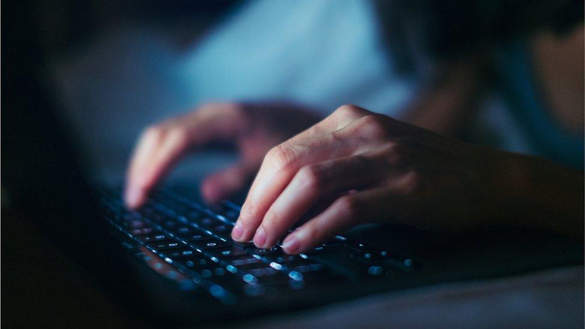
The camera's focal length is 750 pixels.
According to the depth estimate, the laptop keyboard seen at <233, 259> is 0.369 m from the camera.
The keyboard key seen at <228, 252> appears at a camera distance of 0.381 m.
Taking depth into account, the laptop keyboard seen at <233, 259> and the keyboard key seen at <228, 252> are 0.013 m apart.
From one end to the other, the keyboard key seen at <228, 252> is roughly 0.019 m.
